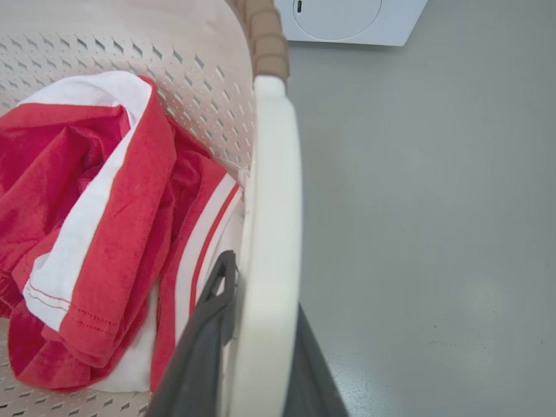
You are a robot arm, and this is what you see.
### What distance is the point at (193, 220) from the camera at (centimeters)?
15.3 centimeters.

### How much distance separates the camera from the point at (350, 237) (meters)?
0.222 meters.

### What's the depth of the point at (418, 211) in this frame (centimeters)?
22.3 centimeters.

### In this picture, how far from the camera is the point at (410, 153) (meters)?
0.231 meters.

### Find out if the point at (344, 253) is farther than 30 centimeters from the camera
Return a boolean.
False

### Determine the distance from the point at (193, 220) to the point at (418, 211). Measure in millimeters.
164 millimeters.

